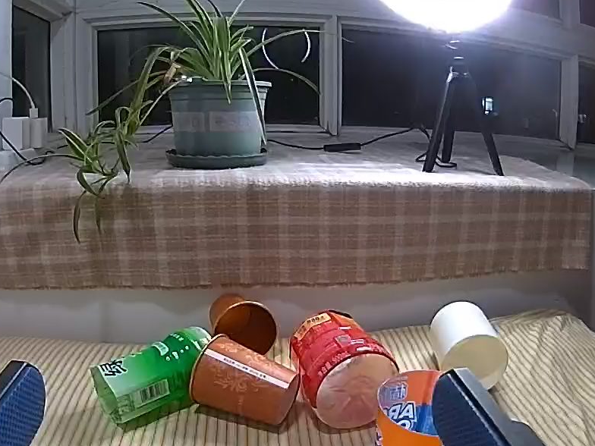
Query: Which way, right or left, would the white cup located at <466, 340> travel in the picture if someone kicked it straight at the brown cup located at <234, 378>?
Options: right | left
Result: left
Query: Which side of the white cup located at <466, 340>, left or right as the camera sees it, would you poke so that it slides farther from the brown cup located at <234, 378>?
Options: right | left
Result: left
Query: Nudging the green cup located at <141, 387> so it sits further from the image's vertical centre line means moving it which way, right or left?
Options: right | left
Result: left
